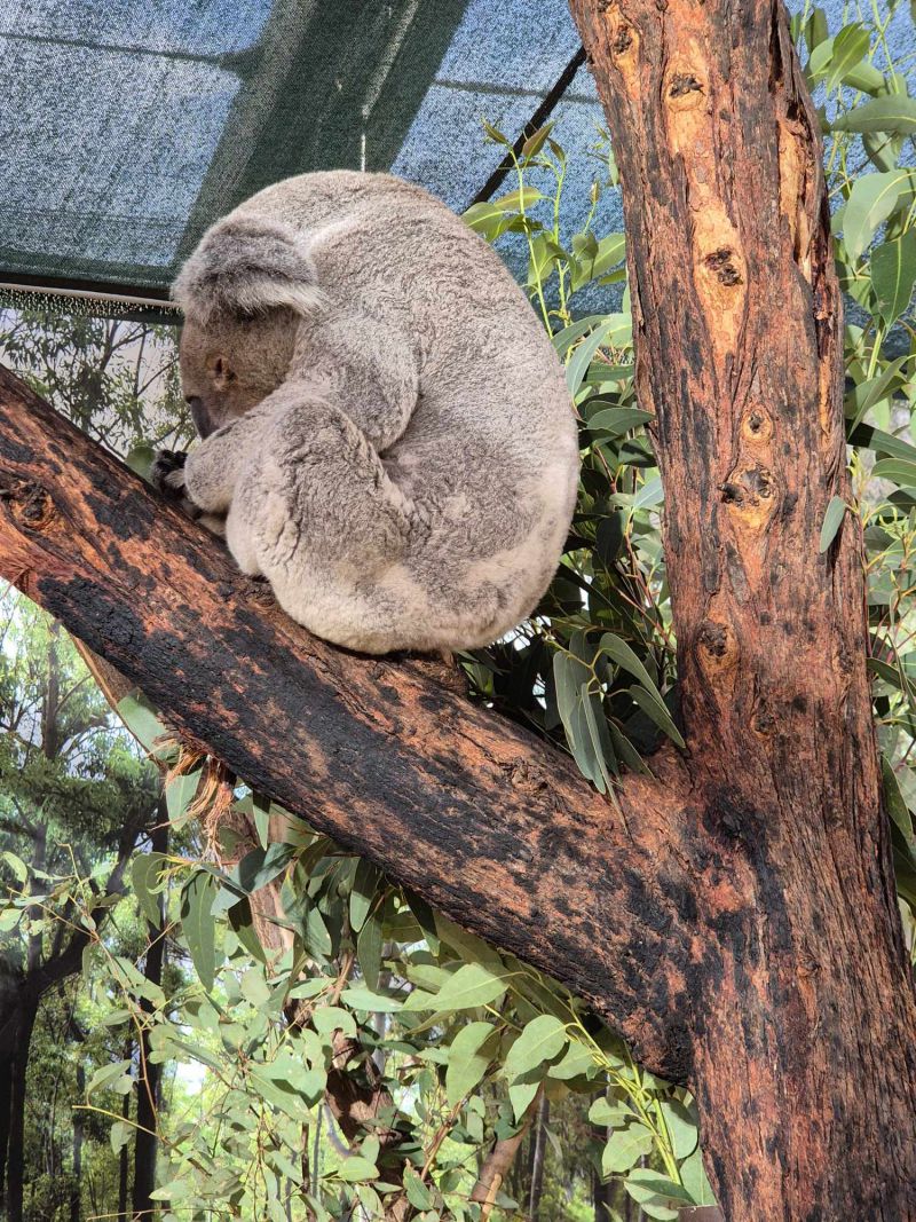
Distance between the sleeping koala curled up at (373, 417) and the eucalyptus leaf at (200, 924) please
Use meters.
distance from the sleeping koala curled up at (373, 417) to the eucalyptus leaf at (200, 924) is roughly 0.50 meters

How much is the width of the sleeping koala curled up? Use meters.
For the sleeping koala curled up, the width is 0.38 meters.

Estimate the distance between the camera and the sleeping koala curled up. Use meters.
The image puts the sleeping koala curled up at a depth of 1.66 meters.

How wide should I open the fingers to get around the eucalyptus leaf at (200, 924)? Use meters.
The eucalyptus leaf at (200, 924) is roughly 0.03 meters across.

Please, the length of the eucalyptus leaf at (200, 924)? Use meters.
Along its longest axis, the eucalyptus leaf at (200, 924) measures 0.11 meters.

